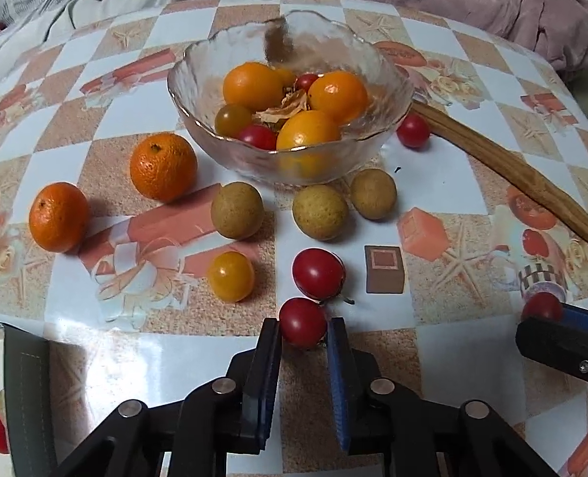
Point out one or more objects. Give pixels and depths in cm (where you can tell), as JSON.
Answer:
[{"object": "table", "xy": [477, 166], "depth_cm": 18.3}, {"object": "red cherry tomato", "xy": [303, 321], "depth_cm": 11.6}, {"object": "glass bowl", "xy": [201, 71]}]

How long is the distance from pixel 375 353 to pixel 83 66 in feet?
1.164

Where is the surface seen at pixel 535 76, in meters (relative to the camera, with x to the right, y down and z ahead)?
(0.298, -0.206, 0.257)

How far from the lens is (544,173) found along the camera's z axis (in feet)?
0.624

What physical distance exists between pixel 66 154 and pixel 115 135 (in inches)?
1.70

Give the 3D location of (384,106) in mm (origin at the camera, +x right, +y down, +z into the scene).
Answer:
(52, -77, 163)

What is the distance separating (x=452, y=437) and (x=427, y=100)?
0.756ft

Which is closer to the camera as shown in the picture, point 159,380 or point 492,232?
point 159,380

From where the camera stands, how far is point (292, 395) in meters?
0.121

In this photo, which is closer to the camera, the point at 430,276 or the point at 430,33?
the point at 430,276

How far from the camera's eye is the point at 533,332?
0.095m

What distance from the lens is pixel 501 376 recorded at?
0.406 feet

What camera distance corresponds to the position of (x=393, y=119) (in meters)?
0.138

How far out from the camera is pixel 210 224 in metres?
0.155

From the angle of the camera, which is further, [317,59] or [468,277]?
[317,59]

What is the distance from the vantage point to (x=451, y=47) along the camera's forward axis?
252mm

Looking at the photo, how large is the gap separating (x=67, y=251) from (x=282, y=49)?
0.640 ft

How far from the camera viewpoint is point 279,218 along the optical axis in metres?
0.158
